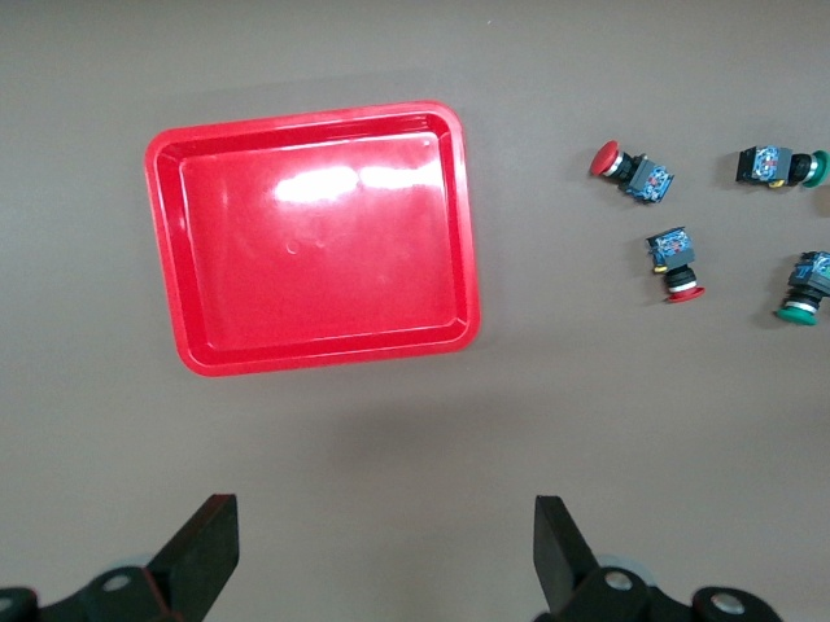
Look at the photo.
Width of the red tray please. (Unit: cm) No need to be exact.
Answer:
33
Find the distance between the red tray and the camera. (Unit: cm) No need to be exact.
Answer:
56
